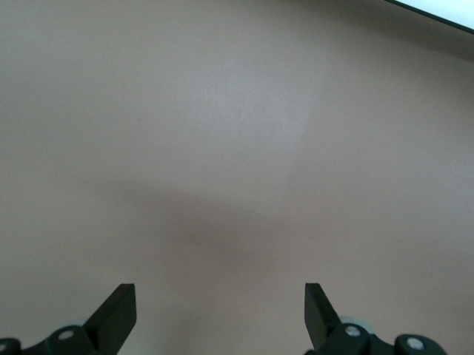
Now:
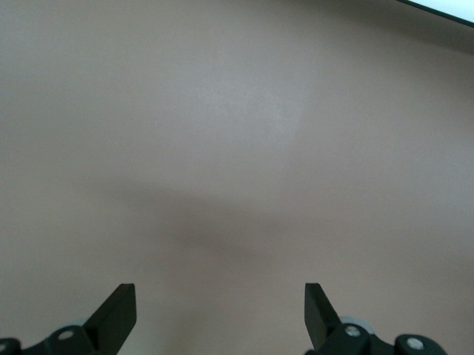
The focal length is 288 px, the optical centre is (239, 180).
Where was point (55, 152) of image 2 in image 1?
[62, 150]
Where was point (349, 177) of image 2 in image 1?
[353, 181]
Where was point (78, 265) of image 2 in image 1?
[82, 264]
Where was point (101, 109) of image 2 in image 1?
[109, 108]
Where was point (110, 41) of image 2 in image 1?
[120, 40]
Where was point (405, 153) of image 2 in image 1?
[409, 159]
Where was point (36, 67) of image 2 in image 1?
[45, 65]
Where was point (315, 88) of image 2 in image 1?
[322, 92]
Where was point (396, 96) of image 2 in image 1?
[402, 102]
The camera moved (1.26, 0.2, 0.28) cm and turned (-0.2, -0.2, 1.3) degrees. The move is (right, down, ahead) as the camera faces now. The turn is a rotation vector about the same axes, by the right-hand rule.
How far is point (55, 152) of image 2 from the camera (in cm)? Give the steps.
In image 1: (62, 150)
Lens distortion: small
Without the rotation = (62, 150) rotated by (0.2, 0.2, -1.3) degrees = (63, 153)
Parallax in x = 63 - 55 = 8 px, too small to triangulate
Estimated depth ≈ 55.7 cm
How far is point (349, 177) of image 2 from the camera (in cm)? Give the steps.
In image 1: (353, 181)
Lens distortion: small
Without the rotation = (353, 181) rotated by (0.2, 0.2, -1.3) degrees = (354, 177)
Parallax in x = 354 - 349 = 5 px, too small to triangulate
Estimated depth ≈ 58.8 cm
